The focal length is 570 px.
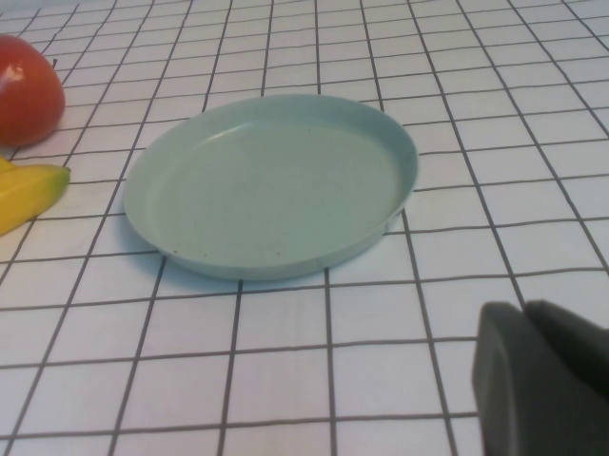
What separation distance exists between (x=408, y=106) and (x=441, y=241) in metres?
0.161

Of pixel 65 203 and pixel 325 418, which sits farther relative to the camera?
pixel 65 203

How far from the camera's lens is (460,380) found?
260 mm

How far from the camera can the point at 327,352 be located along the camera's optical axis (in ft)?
0.910

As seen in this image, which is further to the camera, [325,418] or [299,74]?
[299,74]

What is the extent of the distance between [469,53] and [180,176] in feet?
0.945

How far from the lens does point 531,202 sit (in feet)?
1.150

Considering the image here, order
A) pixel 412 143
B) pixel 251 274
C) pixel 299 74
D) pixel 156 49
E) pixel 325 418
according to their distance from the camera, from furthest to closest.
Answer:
1. pixel 156 49
2. pixel 299 74
3. pixel 412 143
4. pixel 251 274
5. pixel 325 418

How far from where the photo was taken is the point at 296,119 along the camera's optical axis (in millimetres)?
440

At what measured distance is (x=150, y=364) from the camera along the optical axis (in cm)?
28.2

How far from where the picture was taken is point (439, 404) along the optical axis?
251mm

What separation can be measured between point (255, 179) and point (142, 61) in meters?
0.258

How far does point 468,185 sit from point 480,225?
1.60 inches

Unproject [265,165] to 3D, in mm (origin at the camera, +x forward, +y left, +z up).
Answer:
(398, 21, 48)

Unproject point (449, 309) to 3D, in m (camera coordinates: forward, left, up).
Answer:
(0.292, -0.078, -0.038)

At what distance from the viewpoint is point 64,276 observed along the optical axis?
336 mm

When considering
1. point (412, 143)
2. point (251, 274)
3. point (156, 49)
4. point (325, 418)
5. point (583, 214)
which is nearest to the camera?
point (325, 418)

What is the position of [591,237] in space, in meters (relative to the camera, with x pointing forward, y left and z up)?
(0.323, -0.165, -0.002)

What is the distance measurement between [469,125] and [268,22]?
11.37 inches

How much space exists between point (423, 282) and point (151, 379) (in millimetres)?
148

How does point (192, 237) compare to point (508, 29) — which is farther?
point (508, 29)

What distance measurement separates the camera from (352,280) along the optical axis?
0.312 meters

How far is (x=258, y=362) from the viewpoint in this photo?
10.89 inches
